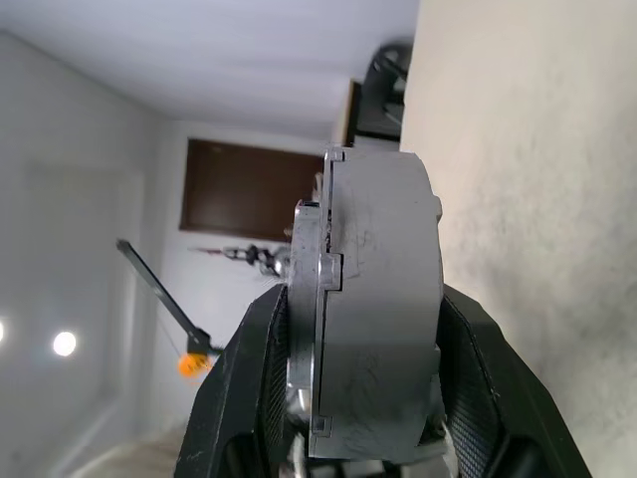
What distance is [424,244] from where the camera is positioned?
8.4cm

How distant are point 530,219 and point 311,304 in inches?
9.02

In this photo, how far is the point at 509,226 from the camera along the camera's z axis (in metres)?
0.29

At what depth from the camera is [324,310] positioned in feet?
0.26

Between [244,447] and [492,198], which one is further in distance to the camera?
[492,198]

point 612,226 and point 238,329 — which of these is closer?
point 238,329

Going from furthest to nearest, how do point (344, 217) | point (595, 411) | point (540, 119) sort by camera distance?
point (540, 119), point (595, 411), point (344, 217)

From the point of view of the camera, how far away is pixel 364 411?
3.31 inches

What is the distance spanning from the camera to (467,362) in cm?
7.3

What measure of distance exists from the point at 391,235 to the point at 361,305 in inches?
0.64

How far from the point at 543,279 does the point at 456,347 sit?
19.5 centimetres

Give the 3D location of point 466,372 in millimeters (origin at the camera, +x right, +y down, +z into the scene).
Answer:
(29, 25, 73)

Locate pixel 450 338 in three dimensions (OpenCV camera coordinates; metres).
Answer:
(0.029, 0.021, 0.082)

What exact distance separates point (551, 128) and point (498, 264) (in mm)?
102

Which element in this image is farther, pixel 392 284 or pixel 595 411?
pixel 595 411

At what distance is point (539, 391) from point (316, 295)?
0.04 meters

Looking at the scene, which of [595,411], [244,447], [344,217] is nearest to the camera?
[244,447]

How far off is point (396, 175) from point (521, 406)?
0.06 metres

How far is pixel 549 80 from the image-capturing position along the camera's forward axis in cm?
25.8

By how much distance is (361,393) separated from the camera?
8.3 centimetres

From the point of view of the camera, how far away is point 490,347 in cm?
7.1

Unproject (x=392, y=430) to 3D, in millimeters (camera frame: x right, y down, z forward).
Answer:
(18, 43, 86)

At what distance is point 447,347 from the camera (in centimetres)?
8.3
